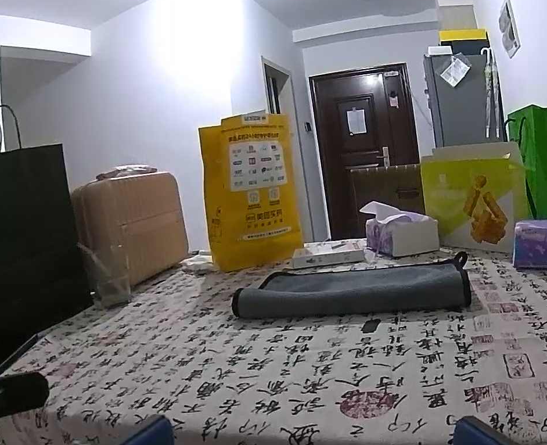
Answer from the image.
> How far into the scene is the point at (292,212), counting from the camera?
89.8 cm
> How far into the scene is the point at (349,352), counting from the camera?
38.3 cm
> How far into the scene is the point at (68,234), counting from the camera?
73.8 cm
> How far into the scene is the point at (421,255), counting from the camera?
74.4 cm
